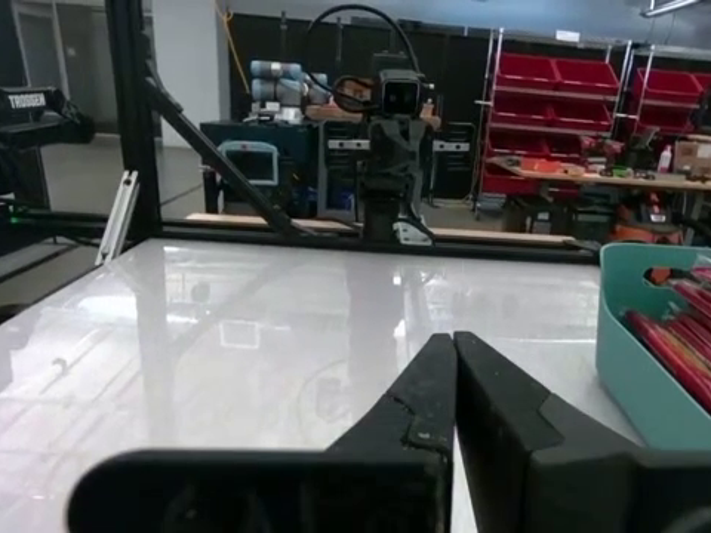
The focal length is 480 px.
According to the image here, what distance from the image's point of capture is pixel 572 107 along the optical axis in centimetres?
408.8

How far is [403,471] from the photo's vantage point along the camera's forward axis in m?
0.034

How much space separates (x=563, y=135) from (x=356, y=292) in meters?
4.067

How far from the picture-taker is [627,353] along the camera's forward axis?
13.83 inches

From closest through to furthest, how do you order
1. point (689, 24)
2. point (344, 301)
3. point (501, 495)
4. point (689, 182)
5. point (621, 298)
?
point (501, 495), point (621, 298), point (344, 301), point (689, 182), point (689, 24)

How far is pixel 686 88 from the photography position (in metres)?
3.725

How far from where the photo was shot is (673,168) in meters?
3.153

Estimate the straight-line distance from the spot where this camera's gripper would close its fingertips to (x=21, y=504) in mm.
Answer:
305

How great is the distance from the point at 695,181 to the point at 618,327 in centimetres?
331.3

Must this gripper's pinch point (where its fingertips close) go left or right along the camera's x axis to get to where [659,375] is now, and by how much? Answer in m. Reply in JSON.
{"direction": "right", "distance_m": 0.185}

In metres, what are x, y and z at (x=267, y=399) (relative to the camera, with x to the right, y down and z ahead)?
(-0.070, 0.107, 0.393)

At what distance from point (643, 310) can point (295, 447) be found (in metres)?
0.343

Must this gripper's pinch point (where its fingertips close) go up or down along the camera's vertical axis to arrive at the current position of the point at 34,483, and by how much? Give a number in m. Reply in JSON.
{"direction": "down", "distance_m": 0.112}

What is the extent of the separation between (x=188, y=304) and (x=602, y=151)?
3.338 m

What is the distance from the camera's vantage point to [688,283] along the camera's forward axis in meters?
0.383

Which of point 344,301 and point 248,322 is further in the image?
point 344,301

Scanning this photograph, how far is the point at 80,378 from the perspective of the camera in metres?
0.408

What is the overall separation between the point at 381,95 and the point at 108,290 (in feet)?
1.300

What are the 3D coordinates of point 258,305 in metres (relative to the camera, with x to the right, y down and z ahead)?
(-0.109, 0.045, 0.560)

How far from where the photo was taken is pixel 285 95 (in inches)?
107.02

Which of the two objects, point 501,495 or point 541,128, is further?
point 541,128

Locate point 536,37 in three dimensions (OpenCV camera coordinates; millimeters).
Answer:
(1638, -2064, 4166)

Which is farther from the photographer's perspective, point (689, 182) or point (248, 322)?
point (689, 182)

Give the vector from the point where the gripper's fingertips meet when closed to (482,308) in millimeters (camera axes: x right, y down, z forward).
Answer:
(136, 33, 470)

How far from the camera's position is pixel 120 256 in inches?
27.13

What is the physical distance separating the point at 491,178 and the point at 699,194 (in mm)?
1525

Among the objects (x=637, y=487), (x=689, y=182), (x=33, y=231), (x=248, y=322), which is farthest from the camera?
(x=689, y=182)
